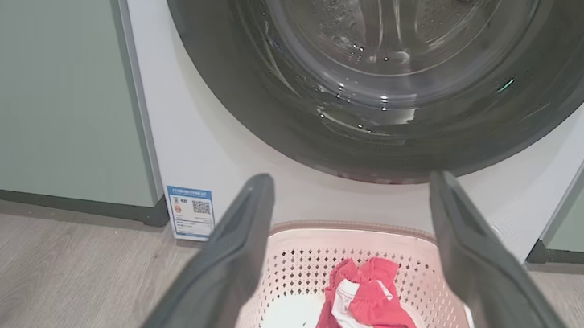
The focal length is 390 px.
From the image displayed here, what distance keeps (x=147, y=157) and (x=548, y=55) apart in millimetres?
562

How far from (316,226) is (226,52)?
271 millimetres

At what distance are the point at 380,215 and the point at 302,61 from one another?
0.27 meters

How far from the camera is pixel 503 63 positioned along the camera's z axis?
43.7 cm

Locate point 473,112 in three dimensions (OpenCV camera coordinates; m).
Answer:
(0.222, -0.065, 0.455)

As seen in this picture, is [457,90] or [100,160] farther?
[100,160]

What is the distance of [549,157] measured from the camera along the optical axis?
502mm

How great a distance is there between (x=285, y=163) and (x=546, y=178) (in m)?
0.38

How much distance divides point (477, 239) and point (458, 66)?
0.46 m

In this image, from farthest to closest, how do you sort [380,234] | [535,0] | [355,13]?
1. [380,234]
2. [355,13]
3. [535,0]

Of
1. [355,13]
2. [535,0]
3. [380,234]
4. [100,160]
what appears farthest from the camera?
[100,160]

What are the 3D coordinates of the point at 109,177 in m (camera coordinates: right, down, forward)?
(-0.281, 0.021, 0.677)

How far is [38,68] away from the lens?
575 mm

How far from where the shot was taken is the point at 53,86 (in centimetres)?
58.8

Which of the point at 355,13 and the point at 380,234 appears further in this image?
the point at 380,234

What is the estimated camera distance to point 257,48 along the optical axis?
0.47 m

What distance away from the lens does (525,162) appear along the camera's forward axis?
1.685ft

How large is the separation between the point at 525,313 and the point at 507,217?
23.83 inches

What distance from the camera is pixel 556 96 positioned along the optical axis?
0.41 m

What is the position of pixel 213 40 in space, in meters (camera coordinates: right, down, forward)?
(-0.084, -0.137, 0.458)

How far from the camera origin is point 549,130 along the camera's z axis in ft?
1.43

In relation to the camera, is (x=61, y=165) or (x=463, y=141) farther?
(x=61, y=165)

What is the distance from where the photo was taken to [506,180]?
21.10 inches
